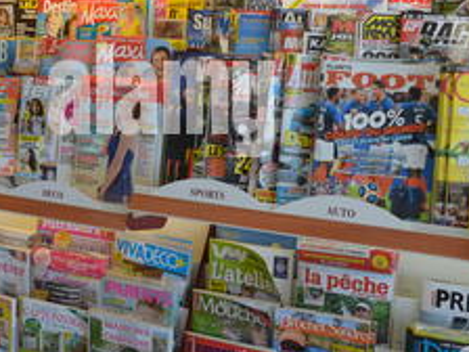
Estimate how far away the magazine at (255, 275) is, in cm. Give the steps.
Edge pixels: (204, 265), (292, 279)
Actual span: about 22.0 cm
Span in pixels = sqrt((292 - 204)^2 + (279 - 265)^2) = 89 px
Focal length: about 750 px
Depth = focal length * actual span / span in pixels = 750 * 22.0 / 89 = 185.4 cm
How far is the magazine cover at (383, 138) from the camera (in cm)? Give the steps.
Edge pixels: (398, 60), (398, 218)
Actual span: about 32.4 cm
Span in pixels = 218 - 60 = 158 px
Depth = focal length * actual span / span in pixels = 750 * 32.4 / 158 = 153.8 cm
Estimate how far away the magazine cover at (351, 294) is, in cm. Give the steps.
Edge pixels: (293, 291), (395, 291)
Actual span: about 23.7 cm
Span in pixels = 395 - 293 = 102 px
Depth = focal length * actual span / span in pixels = 750 * 23.7 / 102 = 174.3 cm
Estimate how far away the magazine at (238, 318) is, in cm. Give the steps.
Edge pixels: (189, 310), (274, 327)
Actual span: about 20.9 cm
Span in pixels = sqrt((274 - 189)^2 + (327 - 310)^2) = 87 px
Depth = focal length * actual span / span in pixels = 750 * 20.9 / 87 = 180.2 cm
